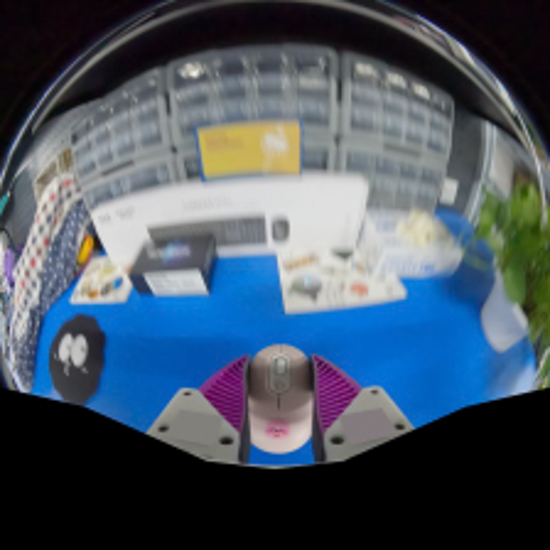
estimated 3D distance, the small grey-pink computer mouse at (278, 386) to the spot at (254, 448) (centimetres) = 13.0
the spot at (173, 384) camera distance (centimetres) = 22.7
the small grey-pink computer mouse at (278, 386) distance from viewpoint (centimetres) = 12.2
